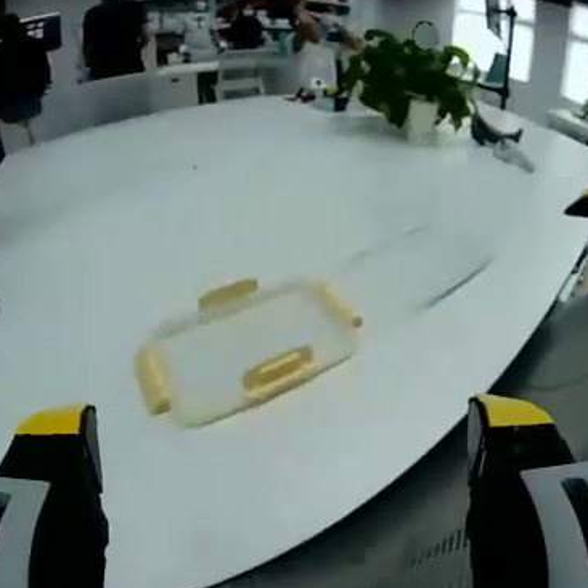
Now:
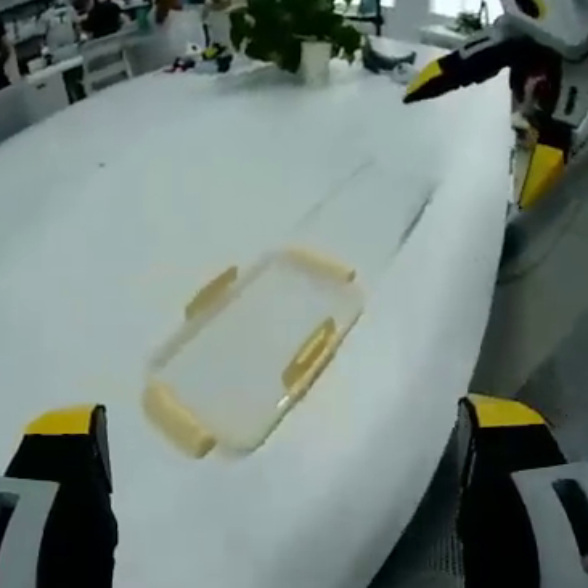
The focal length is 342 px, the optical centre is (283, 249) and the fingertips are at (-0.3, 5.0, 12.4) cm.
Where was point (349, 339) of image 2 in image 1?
[328, 374]
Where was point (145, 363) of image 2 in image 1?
[151, 330]
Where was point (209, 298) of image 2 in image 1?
[225, 298]
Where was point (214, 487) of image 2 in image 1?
[157, 443]
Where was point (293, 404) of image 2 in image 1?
[249, 406]
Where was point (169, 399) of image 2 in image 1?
[153, 362]
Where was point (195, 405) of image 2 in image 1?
[173, 374]
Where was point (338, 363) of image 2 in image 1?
[306, 389]
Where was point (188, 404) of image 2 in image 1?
[168, 371]
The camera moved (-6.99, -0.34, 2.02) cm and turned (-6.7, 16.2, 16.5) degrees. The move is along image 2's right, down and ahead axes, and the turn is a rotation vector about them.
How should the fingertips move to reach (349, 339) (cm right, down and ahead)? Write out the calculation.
Same point in image 1: (328, 374)
Lens distortion: small
Corrected for the turn = (328, 374) rotated by (6.7, -16.2, -16.5) degrees = (259, 326)
Disparity in x = 259 - 349 = -90 px
Pixels from centre = 259 - 283 = -24 px
Depth = (focal length * move right - pixels from centre * move ahead) / disparity = (342 * (-6.99) - (-24) * 2.02) / (-90) = (-2390.58 - (-48.48)) / (-90) = -2342.1 / (-90) = 26.0 cm
Right of the camera ~ 5.2 cm
Down from the camera ~ 7.2 cm
Offset = (right, down, depth) - fingertips = (5.2, 7.2, 26.0) - (-0.3, 5.0, 12.4) = (5.5, 2.2, 13.6) cm
Between the fingers? no
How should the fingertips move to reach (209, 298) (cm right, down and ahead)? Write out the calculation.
Same point in image 1: (225, 298)
Lens distortion: small
Corrected for the turn = (225, 298) rotated by (6.7, -16.2, -16.5) degrees = (133, 291)
Disparity in x = 133 - 209 = -76 px
Pixels from centre = 133 - 283 = -150 px
Depth = (focal length * move right - pixels from centre * move ahead) / disparity = (342 * (-6.99) - (-150) * 2.02) / (-76) = (-2390.58 - (-303)) / (-76) = -2087.58 / (-76) = 27.5 cm
Right of the camera ~ -6.1 cm
Down from the camera ~ 4.0 cm
Offset = (right, down, depth) - fingertips = (-6.1, 4.0, 27.5) - (-0.3, 5.0, 12.4) = (-5.8, -1.0, 15.1) cm
Between the fingers? no
